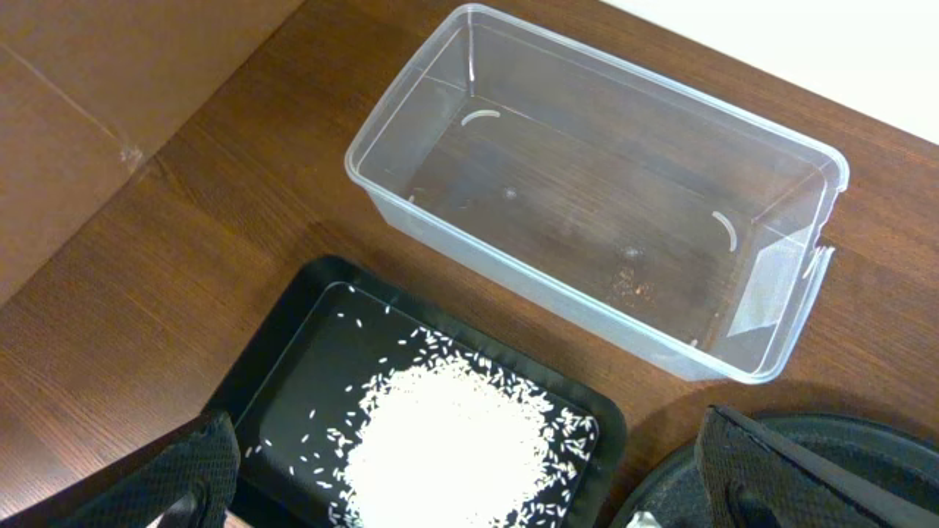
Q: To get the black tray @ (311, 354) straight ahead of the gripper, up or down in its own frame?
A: It's down.
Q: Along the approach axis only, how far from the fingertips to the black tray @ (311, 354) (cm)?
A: Around 24.5 cm to go.
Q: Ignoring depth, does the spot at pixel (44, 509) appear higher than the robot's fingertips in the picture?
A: No.
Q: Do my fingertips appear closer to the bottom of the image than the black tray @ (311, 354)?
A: Yes.
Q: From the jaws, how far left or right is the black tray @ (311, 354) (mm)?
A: 129 mm to the left, more or less.
